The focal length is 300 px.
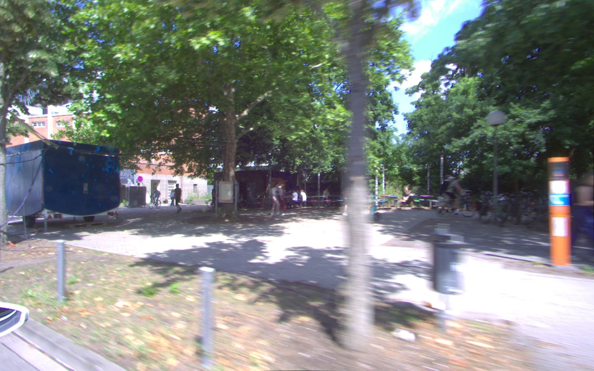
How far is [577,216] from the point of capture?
18.2ft

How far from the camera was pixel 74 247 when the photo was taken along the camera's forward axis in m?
7.37

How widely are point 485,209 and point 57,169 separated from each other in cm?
1540

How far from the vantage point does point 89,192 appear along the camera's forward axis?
1125cm

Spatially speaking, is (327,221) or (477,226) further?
(327,221)

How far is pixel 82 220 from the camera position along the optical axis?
44.0 feet

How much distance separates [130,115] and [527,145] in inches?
910

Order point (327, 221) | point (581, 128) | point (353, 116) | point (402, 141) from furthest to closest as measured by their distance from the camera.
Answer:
point (402, 141)
point (581, 128)
point (327, 221)
point (353, 116)

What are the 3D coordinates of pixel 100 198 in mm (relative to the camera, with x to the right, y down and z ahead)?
(-7504, 266, 11556)

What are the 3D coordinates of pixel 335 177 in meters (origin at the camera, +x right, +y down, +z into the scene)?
(3.30, -1.12, 26.32)

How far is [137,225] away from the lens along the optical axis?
11.3 m

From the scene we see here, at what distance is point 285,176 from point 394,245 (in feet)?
73.2

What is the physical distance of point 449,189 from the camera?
44.9 ft

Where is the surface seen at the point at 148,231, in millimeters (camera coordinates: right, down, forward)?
(-4817, 1260, 9795)

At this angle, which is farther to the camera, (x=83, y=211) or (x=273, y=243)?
(x=83, y=211)

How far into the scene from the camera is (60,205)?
10462mm

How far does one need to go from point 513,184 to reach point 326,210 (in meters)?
15.5

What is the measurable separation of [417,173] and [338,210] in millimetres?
10341

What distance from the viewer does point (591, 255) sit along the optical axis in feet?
18.0

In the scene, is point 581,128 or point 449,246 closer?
point 449,246

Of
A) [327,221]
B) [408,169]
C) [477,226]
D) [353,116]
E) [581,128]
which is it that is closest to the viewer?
[353,116]

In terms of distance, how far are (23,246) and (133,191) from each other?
21.2 meters

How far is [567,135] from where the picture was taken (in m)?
16.0
